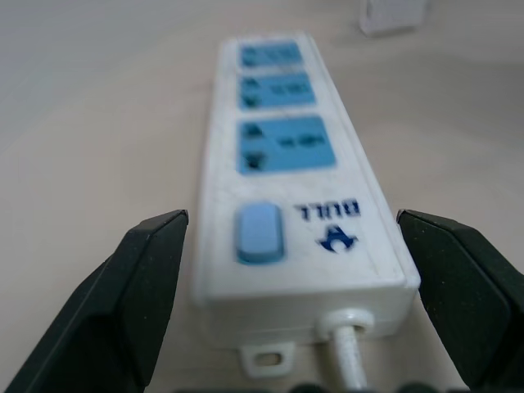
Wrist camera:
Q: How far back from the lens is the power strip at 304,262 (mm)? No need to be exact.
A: It's 82 millimeters away.
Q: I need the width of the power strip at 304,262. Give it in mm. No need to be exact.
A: I'd estimate 59 millimeters.
